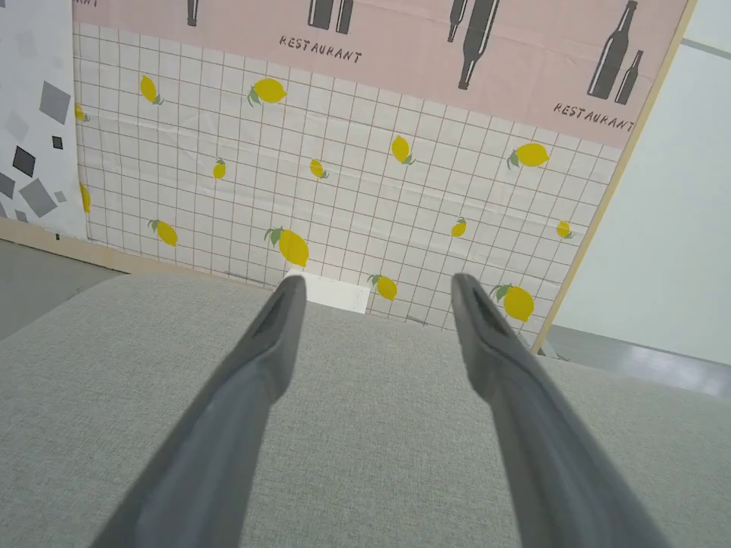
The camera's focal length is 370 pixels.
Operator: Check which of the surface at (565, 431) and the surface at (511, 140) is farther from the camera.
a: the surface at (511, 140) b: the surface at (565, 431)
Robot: a
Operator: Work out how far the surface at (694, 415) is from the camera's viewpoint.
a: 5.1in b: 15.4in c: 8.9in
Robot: b
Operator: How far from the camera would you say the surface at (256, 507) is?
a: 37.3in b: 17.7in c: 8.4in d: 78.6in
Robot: c
